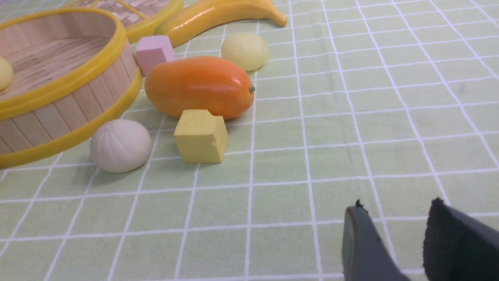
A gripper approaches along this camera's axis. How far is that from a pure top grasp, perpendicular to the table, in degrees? 48
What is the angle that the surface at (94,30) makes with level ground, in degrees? 87
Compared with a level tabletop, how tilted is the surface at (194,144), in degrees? 87
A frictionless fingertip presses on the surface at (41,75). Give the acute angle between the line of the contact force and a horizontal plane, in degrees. 88
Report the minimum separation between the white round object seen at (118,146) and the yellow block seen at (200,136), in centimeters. 3
